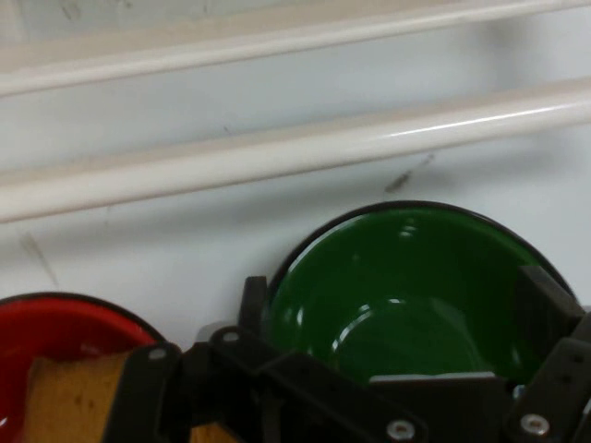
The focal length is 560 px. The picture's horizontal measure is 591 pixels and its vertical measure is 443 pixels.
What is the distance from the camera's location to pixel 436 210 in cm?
26.5

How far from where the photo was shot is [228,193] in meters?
0.32

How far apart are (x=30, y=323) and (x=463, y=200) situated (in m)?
0.23

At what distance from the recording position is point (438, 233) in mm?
270

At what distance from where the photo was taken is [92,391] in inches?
9.37

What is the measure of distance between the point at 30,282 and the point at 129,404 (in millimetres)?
222

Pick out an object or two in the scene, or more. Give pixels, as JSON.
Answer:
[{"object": "green bowl", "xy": [406, 294]}]

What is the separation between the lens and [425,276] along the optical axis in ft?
0.93

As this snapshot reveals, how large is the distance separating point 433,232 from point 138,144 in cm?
17.4

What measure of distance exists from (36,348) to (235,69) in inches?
7.50

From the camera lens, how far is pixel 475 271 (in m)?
0.28

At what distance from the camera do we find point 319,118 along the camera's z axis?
1.095 ft

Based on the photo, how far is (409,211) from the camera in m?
0.26

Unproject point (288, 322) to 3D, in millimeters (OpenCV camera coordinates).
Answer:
(-4, 47, 259)

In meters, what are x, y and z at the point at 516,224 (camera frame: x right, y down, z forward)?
(0.125, 0.002, 0.318)
